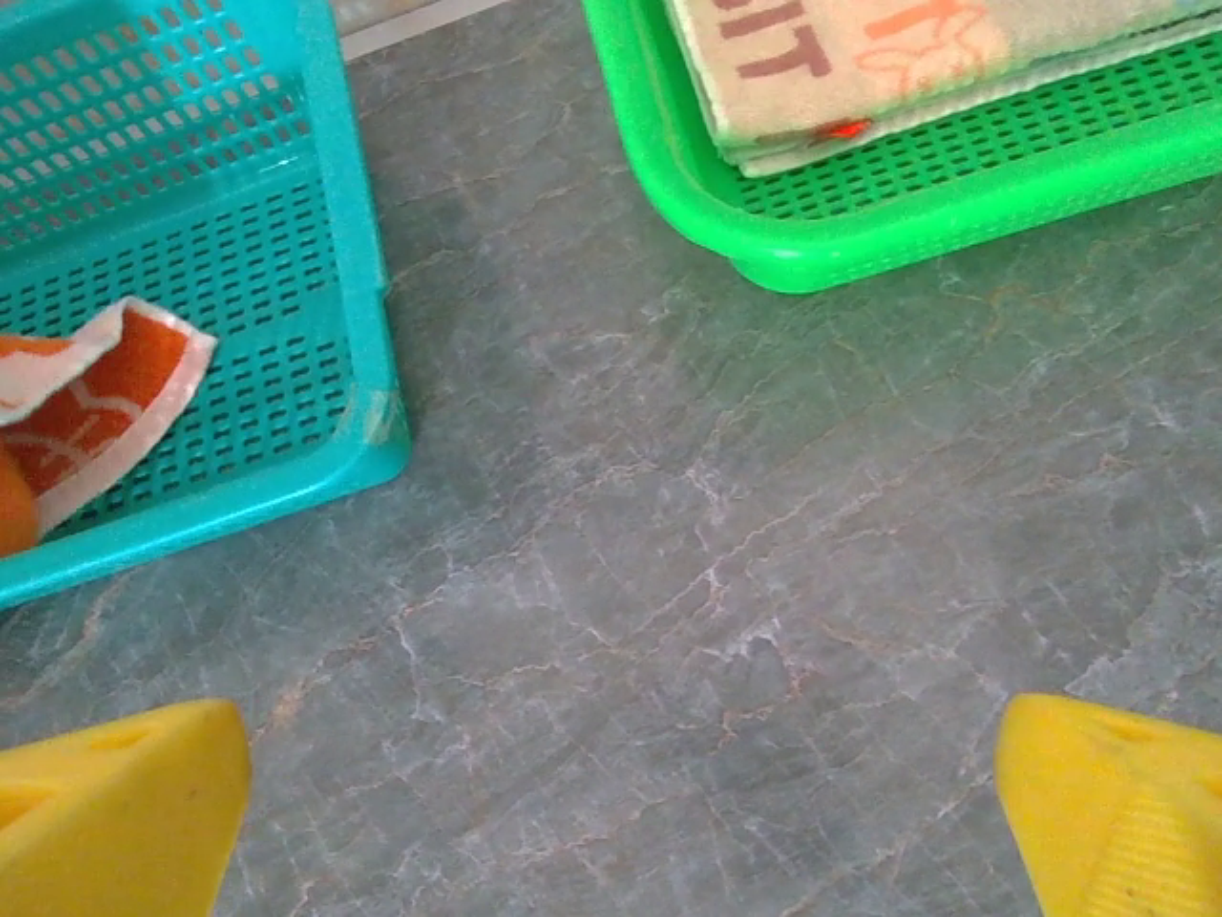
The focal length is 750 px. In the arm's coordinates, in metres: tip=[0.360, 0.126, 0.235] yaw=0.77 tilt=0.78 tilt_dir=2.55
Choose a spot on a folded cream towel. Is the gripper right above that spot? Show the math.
Folded cream towel: pixel (898, 67)
Going straight down, the gripper lands at: (727, 699)
Error right in the picture ≈ 0.089 m
Error up in the picture ≈ 0.269 m
Picture right, in the arm's axes = (cos(yaw), sin(yaw)) = (cos(0.77), sin(0.77)) = (0.718, 0.696)
Picture up, in the arm's axes = (-sin(yaw), cos(yaw)) = (-0.696, 0.718)
Move = error right · picture right + error up · picture up = 0.089 · (0.718, 0.696) + 0.269 · (-0.696, 0.718) = (-0.123, 0.255) m
New position = tip + move = (0.360, 0.126) + (-0.123, 0.255) = (0.237, 0.381) m
Length of the move = √((-0.123)² + 0.255²) = 0.283 m
Lined up (within 0.02 m)? 0.283 ≥ 0.02, so no
